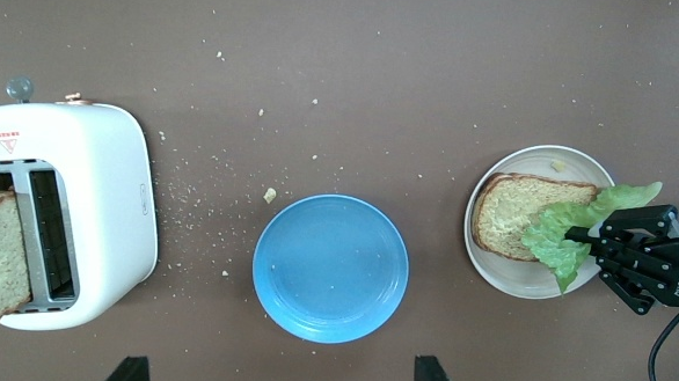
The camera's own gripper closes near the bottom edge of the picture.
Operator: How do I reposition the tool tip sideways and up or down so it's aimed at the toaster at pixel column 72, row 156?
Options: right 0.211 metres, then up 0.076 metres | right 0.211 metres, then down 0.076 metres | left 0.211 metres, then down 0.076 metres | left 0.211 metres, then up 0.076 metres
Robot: left 0.211 metres, then up 0.076 metres
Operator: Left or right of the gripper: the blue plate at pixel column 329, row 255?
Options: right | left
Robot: right
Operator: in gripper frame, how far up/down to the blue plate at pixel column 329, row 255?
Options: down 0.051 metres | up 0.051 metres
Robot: down 0.051 metres
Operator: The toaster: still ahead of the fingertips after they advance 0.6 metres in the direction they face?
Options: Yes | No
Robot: No
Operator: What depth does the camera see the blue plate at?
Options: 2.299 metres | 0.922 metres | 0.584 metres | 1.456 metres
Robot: 0.584 metres
